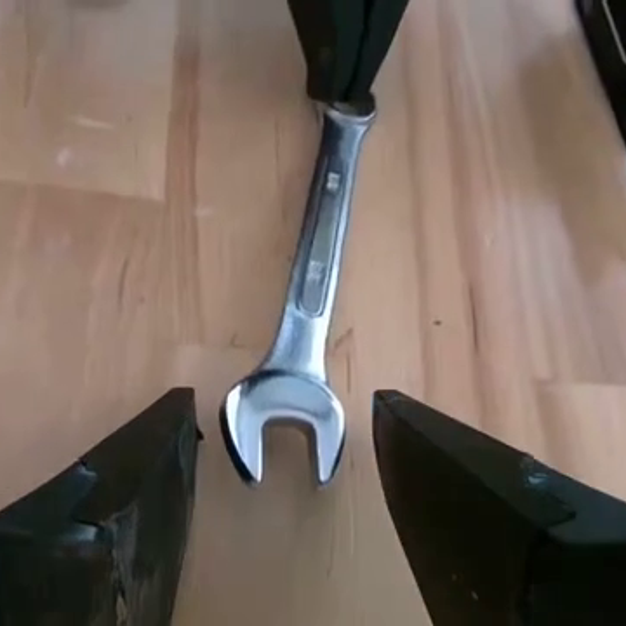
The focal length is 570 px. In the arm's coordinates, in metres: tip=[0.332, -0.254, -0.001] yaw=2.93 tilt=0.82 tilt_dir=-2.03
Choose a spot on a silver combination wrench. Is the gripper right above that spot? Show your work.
Silver combination wrench: pixel (310, 296)
Where the gripper would land: (284, 417)
Offset right in the image ≈ 0.007 m
Offset up in the image ≈ 0.027 m
Image right, in the arm's axes = (cos(yaw), sin(yaw)) = (cos(2.93), sin(2.93)) = (-0.978, 0.210)
Image up, in the arm's axes = (-sin(yaw), cos(yaw)) = (-0.210, -0.978)
Move = offset right · image right + offset up · image up = 0.007 · (-0.978, 0.210) + 0.027 · (-0.210, -0.978) = (-0.013, -0.025) m
Goal = tip + move = (0.332, -0.254) + (-0.013, -0.025) = (0.319, -0.279) m
Length of the move = √((-0.013)² + (-0.025)²) = 0.028 m
Lined up (within 0.02 m)? 0.028 ≥ 0.02, so no
